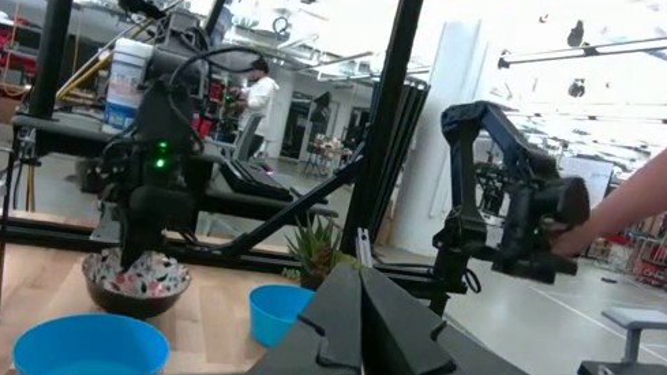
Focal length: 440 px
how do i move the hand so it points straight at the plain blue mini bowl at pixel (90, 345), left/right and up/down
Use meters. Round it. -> left by 0.23 / down by 0.21
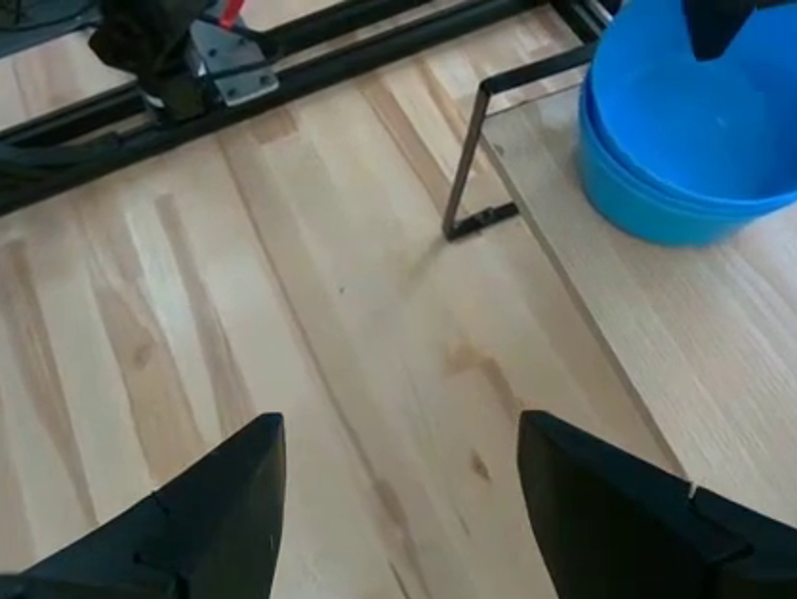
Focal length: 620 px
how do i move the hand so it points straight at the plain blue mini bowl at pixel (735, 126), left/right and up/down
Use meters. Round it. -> right by 0.18 / up by 0.05
